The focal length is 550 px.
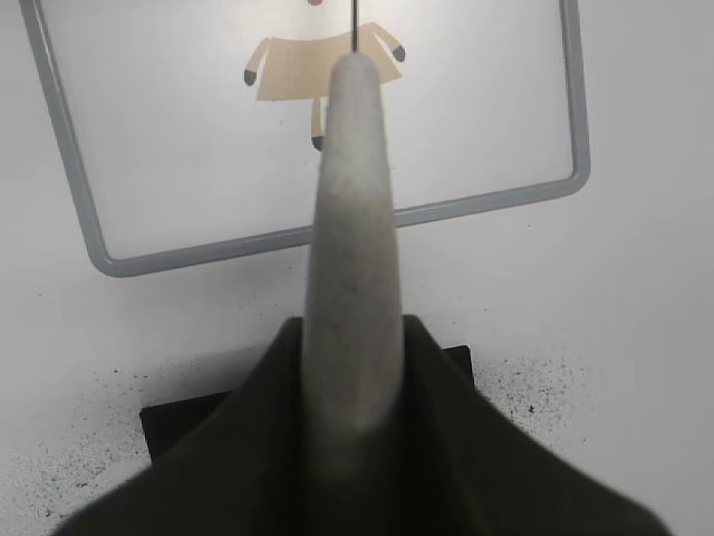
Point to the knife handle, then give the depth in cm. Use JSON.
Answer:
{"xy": [351, 235], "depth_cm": 10.0}

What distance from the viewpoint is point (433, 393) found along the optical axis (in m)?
0.086

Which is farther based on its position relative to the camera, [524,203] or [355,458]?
[524,203]

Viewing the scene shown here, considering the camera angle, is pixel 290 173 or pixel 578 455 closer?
pixel 290 173

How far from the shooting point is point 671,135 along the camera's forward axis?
24.8 cm

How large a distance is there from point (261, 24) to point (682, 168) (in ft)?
0.645

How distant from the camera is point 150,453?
10.40 inches

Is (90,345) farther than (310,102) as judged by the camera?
Yes

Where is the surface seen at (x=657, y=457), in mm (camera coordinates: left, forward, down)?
(-154, 285, 108)

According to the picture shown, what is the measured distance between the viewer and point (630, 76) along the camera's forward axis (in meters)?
0.241

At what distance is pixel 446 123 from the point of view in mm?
236

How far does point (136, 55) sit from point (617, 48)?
0.202 m

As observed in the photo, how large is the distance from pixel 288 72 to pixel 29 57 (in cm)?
10.5

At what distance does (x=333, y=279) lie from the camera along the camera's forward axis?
9.7cm

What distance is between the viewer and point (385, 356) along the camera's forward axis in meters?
0.093

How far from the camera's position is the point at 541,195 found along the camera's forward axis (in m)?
0.246

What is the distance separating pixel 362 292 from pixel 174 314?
17.9 cm

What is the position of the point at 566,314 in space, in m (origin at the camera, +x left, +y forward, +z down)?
(-0.100, 0.265, 0.032)
